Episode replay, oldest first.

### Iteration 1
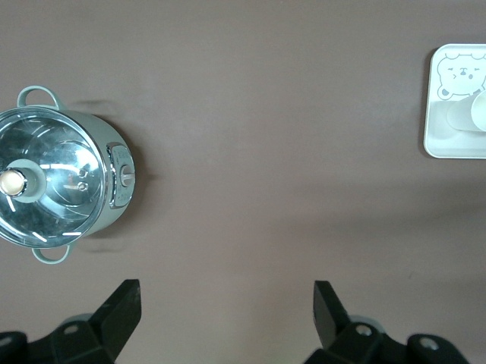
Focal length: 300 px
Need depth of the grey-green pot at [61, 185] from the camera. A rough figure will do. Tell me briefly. The depth of the grey-green pot at [61, 185] is 0.56 meters.

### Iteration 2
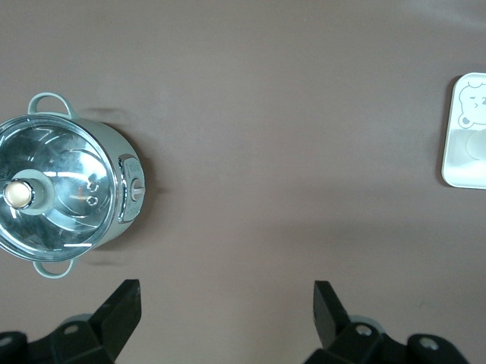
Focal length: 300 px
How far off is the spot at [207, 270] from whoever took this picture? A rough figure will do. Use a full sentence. The spot at [207, 270] has a depth from the camera of 0.61 meters.
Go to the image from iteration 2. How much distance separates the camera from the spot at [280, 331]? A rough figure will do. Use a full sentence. The distance between the camera and the spot at [280, 331] comes out to 0.63 meters.
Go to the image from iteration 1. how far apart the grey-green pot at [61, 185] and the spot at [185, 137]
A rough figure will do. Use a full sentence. Going straight from the grey-green pot at [61, 185] to the spot at [185, 137] covers 0.26 meters.
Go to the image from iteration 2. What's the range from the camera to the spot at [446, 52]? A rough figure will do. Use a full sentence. The spot at [446, 52] appears at a camera distance of 0.56 meters.
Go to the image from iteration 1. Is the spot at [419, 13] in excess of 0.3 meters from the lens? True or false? True.
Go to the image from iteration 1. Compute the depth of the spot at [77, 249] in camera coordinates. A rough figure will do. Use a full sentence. The estimated depth of the spot at [77, 249] from the camera is 0.64 meters.
